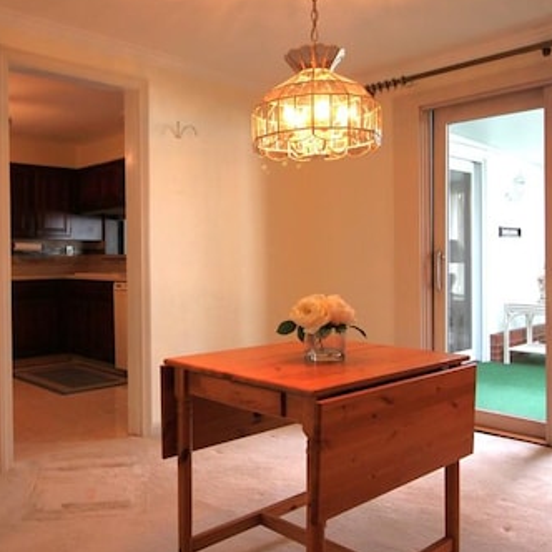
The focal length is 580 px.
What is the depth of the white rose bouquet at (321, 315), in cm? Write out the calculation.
Edges: (276, 333), (362, 327)
True size ≈ 26.2 cm
Size in the image = √((362 − 276)² + (333 − 327)²) = 86 px
Distance = focal length × true size / size in the image = 580 × 26.2 / 86 = 176.7 cm
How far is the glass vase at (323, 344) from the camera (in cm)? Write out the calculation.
Edges: (305, 346), (345, 346)
True size ≈ 12.7 cm
Size in the image = 345 − 305 = 40 px
Distance = focal length × true size / size in the image = 580 × 12.7 / 40 = 184.2 cm
